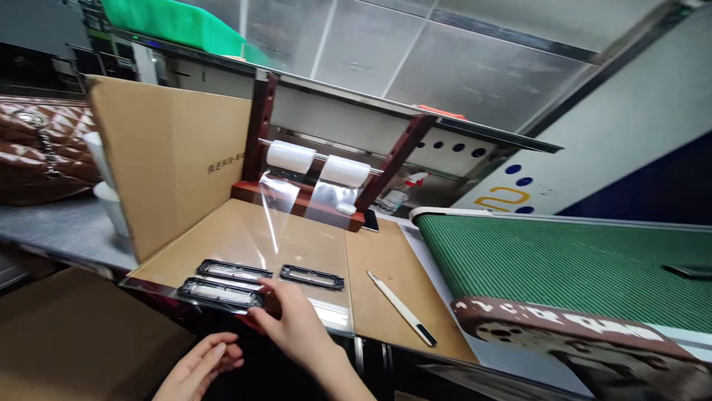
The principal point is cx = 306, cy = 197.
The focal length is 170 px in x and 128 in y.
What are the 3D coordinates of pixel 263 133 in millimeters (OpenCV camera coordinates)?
(-115, -224, 459)

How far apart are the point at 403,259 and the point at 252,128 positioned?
591 mm

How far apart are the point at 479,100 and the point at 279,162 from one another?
1.906 ft

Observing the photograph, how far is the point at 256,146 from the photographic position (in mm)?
463

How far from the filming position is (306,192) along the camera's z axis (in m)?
0.52

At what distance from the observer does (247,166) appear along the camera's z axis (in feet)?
1.67

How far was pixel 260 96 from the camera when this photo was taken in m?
0.38

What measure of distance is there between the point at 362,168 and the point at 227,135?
341mm

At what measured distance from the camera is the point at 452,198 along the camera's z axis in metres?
0.66

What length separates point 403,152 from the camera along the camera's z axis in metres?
0.40

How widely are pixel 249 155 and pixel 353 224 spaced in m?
0.39

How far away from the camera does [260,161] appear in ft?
1.74

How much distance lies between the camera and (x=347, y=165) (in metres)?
0.44

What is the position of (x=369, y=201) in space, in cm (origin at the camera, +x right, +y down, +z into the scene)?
(18.3, 1.4, 49.8)

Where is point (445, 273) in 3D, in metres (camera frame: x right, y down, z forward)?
(0.300, 0.216, 0.373)

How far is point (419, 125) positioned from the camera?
36.4cm
